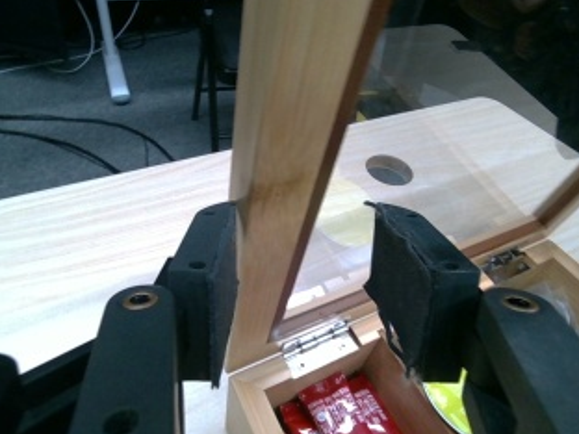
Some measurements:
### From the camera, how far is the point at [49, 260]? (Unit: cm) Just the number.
29.3

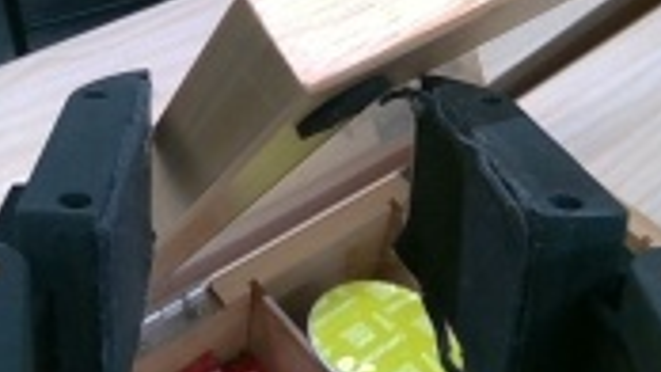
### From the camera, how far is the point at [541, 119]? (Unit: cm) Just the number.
49.7

